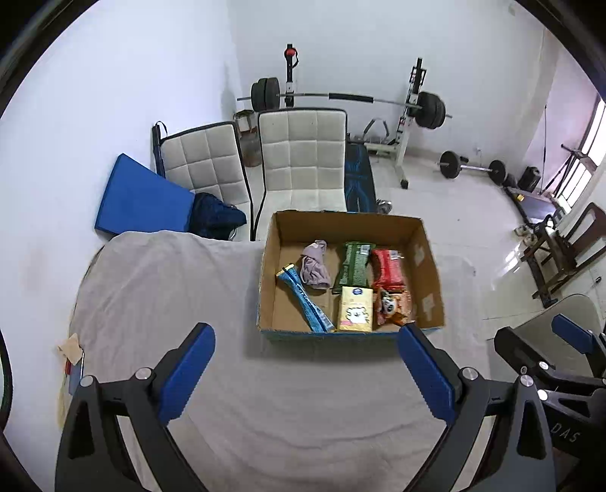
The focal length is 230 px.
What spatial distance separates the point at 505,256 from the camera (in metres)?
1.473

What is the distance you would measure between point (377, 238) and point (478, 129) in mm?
2443

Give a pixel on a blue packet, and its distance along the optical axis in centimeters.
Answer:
[305,299], 49.4 centimeters

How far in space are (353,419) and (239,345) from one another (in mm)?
287

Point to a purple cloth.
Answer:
[315, 265]

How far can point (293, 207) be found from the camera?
3.792 feet

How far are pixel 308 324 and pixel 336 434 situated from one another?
0.251m

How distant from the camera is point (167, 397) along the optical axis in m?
0.063

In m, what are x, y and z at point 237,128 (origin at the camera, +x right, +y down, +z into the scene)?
(-0.323, -0.582, 0.927)

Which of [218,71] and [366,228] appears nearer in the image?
[366,228]

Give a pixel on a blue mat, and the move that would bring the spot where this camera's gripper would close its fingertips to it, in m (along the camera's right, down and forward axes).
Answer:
[140, 201], offset (-0.681, -0.253, 0.623)

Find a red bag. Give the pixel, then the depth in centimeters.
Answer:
(388,265), 52.4 centimeters

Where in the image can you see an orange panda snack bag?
(392,305)

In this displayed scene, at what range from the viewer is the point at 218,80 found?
1338 mm

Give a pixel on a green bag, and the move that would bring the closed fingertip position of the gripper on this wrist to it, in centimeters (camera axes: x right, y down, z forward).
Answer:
[354,263], offset (10.7, -1.4, 38.9)

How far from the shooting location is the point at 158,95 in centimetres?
77.2

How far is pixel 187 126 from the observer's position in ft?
3.670

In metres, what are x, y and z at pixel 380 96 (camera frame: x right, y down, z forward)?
(0.682, -1.487, 1.739)

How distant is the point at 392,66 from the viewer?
1.455 meters

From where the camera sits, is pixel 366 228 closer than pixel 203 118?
Yes

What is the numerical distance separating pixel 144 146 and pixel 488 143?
10.236 ft

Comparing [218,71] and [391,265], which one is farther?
[218,71]

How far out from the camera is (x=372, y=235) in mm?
576
